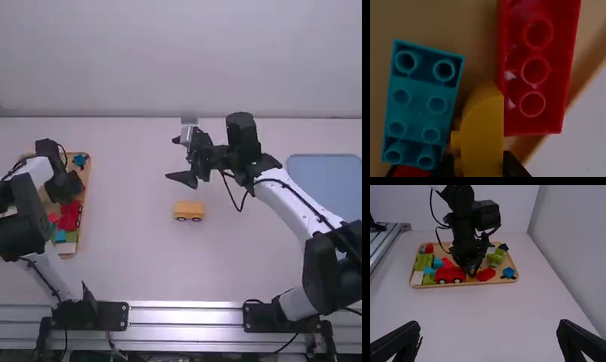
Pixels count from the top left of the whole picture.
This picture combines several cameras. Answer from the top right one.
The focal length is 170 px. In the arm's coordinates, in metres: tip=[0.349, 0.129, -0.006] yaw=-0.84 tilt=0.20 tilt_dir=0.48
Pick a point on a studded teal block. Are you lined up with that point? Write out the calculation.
Studded teal block: pixel (421, 101)
Spot straight below the gripper: (479, 161)
Error right in the picture: about -0.027 m
Error up in the picture: about 0.036 m
Picture right, in the arm's axes = (cos(yaw), sin(yaw)) = (cos(-0.84), sin(-0.84)) = (0.667, -0.745)
Picture up, in the arm's axes = (-sin(yaw), cos(yaw)) = (0.745, 0.667)
Move = error right * picture right + error up * picture up = -0.027 * (0.667, -0.745) + 0.036 * (0.745, 0.667) = (0.009, 0.044) m
Target = tip + move = (0.349, 0.129) + (0.009, 0.044) = (0.358, 0.173) m
Length of the move = sqrt(0.009^2 + 0.044^2) = 0.045 m
Lined up (within 0.02 m)? 0.045 >= 0.02, so no
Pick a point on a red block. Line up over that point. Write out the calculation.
Red block: pixel (536, 66)
Spot straight below the gripper: (479, 161)
Error right in the picture: about 0.028 m
Error up in the picture: about 0.052 m
Picture right, in the arm's axes = (cos(yaw), sin(yaw)) = (cos(-0.84), sin(-0.84)) = (0.667, -0.745)
Picture up, in the arm's axes = (-sin(yaw), cos(yaw)) = (0.745, 0.667)
Move = error right * picture right + error up * picture up = 0.028 * (0.667, -0.745) + 0.052 * (0.745, 0.667) = (0.057, 0.014) m
Target = tip + move = (0.349, 0.129) + (0.057, 0.014) = (0.406, 0.143) m
Length of the move = sqrt(0.057^2 + 0.014^2) = 0.059 m
Lined up before moving (within 0.02 m)? 0.059 >= 0.02, so no
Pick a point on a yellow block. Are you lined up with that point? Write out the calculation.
Yellow block: pixel (483, 141)
Spot straight below the gripper: (479, 161)
Error right in the picture: about 0.002 m
Error up in the picture: about 0.019 m
Picture right, in the arm's axes = (cos(yaw), sin(yaw)) = (cos(-0.84), sin(-0.84)) = (0.667, -0.745)
Picture up, in the arm's axes = (-sin(yaw), cos(yaw)) = (0.745, 0.667)
Move = error right * picture right + error up * picture up = 0.002 * (0.667, -0.745) + 0.019 * (0.745, 0.667) = (0.015, 0.011) m
Target = tip + move = (0.349, 0.129) + (0.015, 0.011) = (0.364, 0.140) m
Length of the move = sqrt(0.015^2 + 0.011^2) = 0.019 m
Lined up (within 0.02 m)? 0.019 < 0.02, so yes
